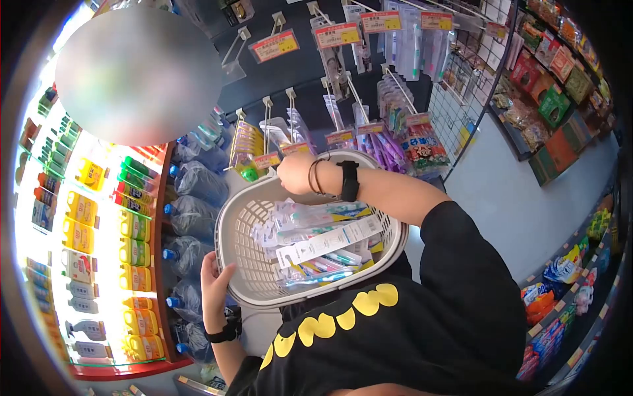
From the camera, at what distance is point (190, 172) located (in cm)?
105.1

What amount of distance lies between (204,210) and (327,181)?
1049 mm

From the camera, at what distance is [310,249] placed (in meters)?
0.407

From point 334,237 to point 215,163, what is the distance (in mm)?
1339

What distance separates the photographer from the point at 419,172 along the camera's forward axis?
0.829 metres

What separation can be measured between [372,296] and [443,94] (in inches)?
33.11

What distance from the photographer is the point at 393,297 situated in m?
0.224

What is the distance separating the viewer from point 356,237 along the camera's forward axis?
423 mm

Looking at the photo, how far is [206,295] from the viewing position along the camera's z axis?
0.296 m

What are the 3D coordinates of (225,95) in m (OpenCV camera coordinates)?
(-0.386, -0.404, 0.664)

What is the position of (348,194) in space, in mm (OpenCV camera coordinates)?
(40, -4, 303)

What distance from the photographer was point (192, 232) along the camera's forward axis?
1.000 m

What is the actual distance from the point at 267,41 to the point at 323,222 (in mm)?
374

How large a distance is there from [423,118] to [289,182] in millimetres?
430

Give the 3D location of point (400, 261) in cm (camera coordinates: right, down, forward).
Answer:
(12.7, 10.4, 30.2)

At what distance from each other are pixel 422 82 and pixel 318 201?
0.723 metres

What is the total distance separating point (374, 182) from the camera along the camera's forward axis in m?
0.279

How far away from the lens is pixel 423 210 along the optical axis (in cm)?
26.9
